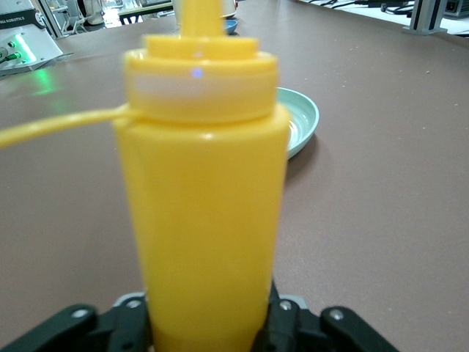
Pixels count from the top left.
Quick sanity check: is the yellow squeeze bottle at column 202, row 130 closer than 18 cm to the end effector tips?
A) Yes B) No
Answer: A
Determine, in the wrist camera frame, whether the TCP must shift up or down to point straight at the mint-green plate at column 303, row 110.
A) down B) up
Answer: B
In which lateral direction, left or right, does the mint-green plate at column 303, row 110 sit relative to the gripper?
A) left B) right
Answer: B
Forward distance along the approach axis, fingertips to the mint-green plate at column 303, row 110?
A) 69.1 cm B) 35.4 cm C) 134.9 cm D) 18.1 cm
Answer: D
